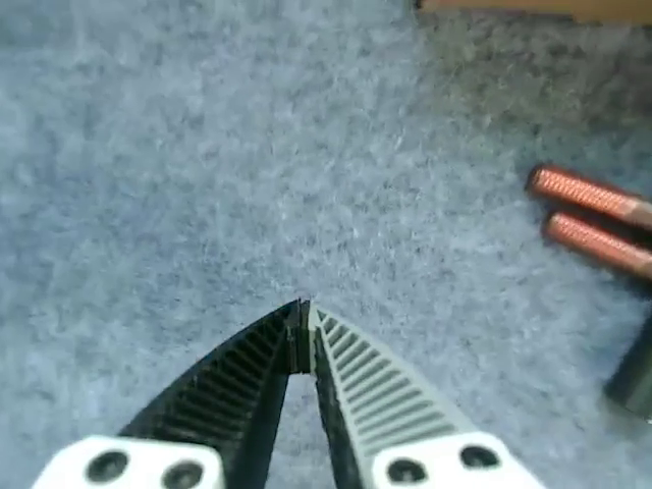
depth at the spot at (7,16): 14.7 centimeters
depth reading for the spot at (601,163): 14.2 centimeters
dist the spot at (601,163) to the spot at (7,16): 19.5 centimeters
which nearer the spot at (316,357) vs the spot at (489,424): The spot at (316,357)
